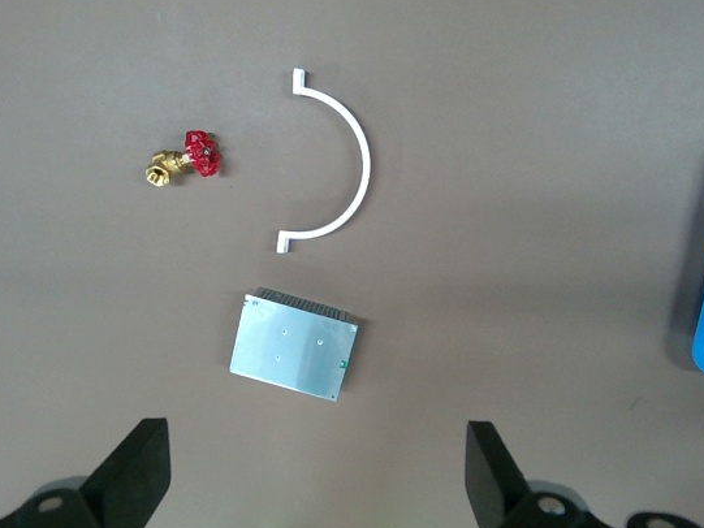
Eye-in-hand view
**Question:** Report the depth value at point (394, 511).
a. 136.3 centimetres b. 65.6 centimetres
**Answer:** b

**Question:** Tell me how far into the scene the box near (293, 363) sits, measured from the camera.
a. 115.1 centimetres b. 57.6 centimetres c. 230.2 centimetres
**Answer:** b

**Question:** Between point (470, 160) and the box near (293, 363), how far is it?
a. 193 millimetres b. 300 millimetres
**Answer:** b

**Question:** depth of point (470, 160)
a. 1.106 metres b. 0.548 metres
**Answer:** b

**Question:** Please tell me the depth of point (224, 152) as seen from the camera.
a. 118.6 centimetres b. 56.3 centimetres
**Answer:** b

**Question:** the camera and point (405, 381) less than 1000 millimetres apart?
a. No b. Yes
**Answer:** b

